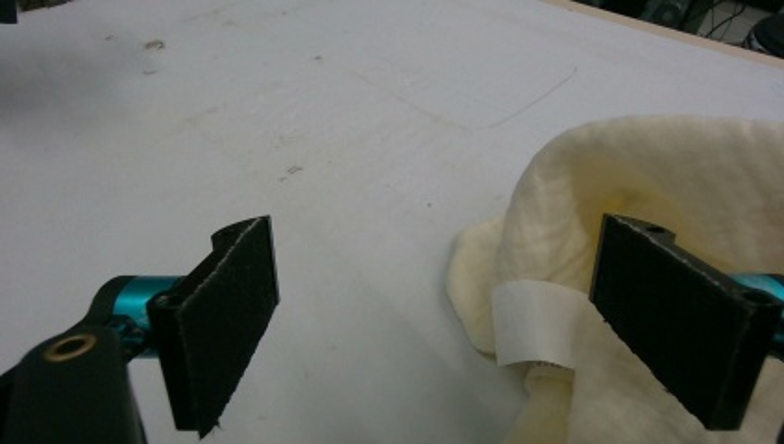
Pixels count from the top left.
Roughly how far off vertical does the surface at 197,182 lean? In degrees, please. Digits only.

90

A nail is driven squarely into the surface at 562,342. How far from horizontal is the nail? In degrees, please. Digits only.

77

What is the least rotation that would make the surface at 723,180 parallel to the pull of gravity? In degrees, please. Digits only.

0

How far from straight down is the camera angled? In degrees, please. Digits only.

43

